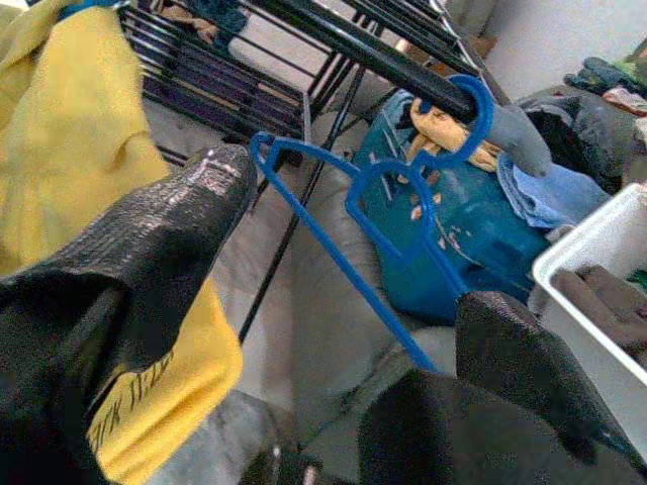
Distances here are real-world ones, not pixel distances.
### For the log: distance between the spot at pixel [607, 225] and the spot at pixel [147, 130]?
Around 623 millimeters.

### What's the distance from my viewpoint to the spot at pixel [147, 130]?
Its depth is about 188 millimeters.

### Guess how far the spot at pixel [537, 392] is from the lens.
70 millimeters.

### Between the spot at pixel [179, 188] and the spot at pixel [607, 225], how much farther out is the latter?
The gap is 509 millimeters.

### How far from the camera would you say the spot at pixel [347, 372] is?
That's 682 millimeters.

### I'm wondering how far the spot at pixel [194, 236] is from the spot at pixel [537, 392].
approx 63 millimeters

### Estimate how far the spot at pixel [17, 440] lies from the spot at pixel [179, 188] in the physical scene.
They're about 41 millimeters apart.

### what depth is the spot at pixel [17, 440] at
Close to 49 millimeters.

